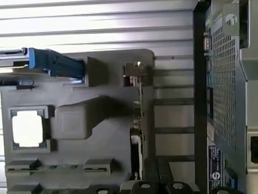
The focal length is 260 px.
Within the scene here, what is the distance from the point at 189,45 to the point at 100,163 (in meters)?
0.199

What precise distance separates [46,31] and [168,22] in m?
0.173

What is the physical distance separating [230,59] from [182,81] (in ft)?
0.447

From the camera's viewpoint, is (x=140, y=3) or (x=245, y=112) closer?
(x=245, y=112)

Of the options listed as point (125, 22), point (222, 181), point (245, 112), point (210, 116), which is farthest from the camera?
point (125, 22)

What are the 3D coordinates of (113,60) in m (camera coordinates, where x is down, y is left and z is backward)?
(-0.050, 0.022, -0.359)

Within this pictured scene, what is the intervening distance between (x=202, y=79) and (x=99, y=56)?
0.466 feet

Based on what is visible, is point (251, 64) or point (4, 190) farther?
point (4, 190)

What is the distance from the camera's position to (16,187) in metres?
0.371

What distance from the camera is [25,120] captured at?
36.3 centimetres

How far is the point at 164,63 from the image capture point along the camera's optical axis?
357 mm

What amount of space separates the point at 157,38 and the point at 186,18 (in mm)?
46

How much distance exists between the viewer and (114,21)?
36.1 cm

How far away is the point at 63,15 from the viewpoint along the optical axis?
1.209ft

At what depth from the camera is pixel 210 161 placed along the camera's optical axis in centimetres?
33.8

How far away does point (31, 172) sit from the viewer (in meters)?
0.358

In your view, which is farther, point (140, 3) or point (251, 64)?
point (140, 3)

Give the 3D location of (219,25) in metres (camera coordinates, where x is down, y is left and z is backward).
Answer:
(-0.070, -0.089, -0.253)

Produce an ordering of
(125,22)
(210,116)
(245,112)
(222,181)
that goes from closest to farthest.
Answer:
(245,112)
(210,116)
(222,181)
(125,22)

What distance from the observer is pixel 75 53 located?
1.185ft

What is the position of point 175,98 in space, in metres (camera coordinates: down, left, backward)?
(0.001, -0.064, -0.358)

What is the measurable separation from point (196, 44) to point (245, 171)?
0.618 ft

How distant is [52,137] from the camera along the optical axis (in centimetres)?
37.4
